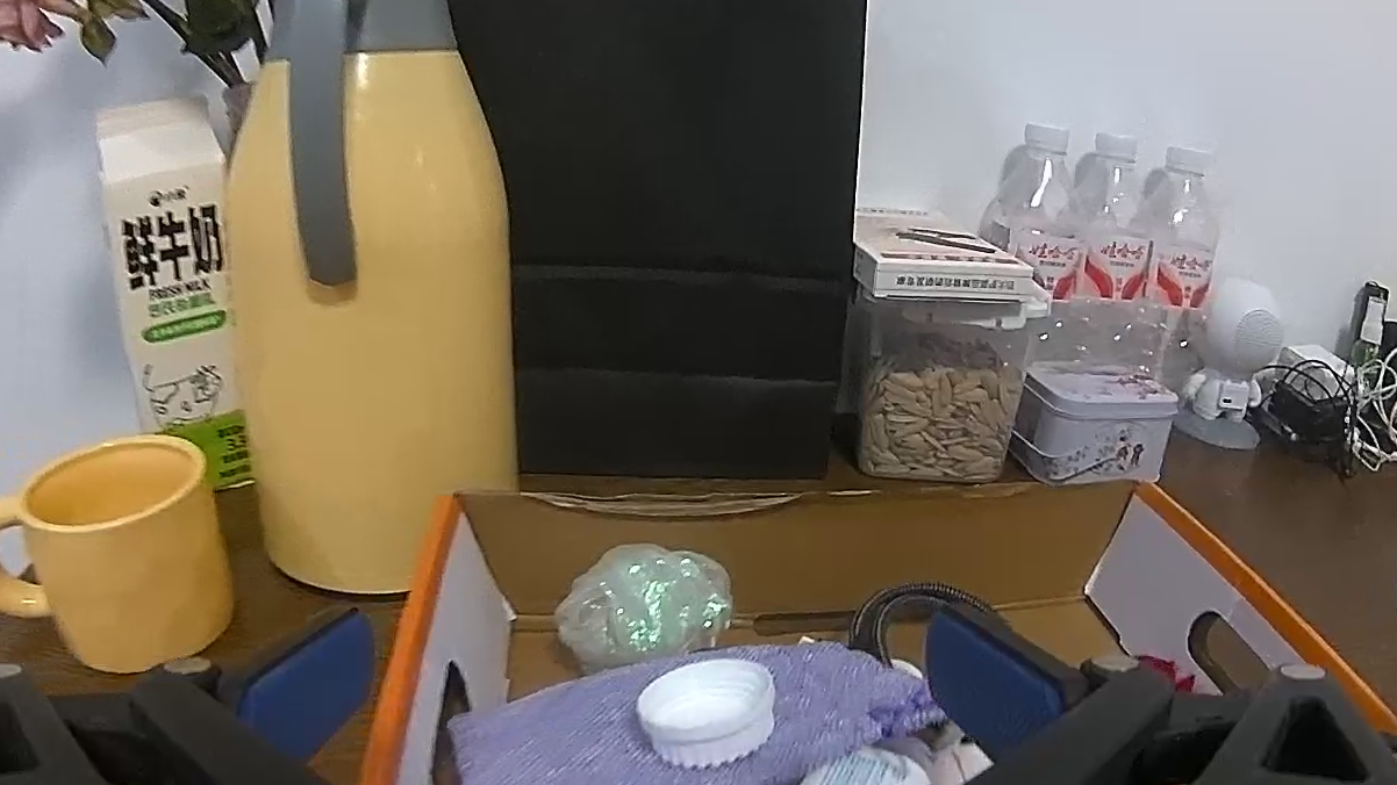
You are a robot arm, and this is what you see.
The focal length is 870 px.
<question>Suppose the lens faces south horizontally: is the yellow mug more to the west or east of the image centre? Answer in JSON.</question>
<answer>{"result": "east"}</answer>
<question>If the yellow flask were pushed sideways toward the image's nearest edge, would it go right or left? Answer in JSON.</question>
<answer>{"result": "left"}</answer>
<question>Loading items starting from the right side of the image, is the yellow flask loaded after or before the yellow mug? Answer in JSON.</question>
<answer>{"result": "before"}</answer>
